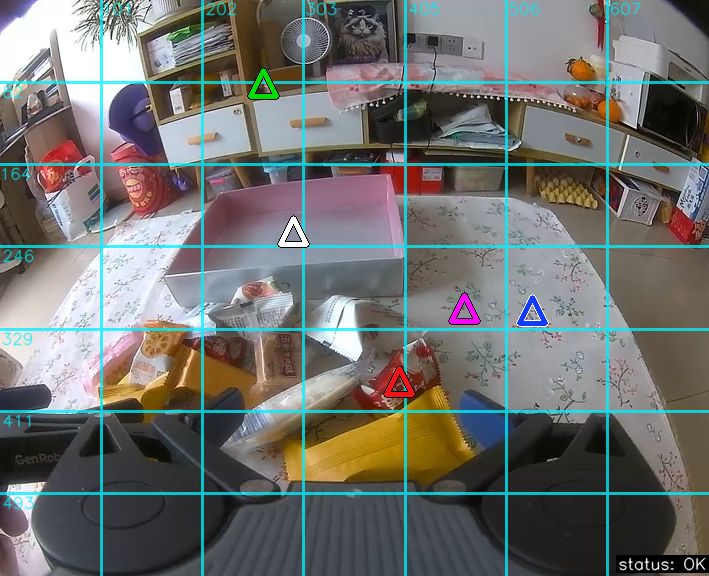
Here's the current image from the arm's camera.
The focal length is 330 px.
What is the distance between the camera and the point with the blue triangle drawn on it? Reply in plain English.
Maybe 30.1 cm.
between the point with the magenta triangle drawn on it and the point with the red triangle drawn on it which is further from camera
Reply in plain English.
The point with the magenta triangle drawn on it sits farther back.
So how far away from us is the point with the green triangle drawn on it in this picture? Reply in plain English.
Roughly 88.1 cm.
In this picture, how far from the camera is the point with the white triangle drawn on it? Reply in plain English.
Its depth is about 41.8 cm.
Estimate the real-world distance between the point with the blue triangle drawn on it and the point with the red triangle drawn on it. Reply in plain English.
Close to 17.9 cm.
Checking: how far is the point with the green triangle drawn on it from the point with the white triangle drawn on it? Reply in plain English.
About 84.1 cm, straight-line.
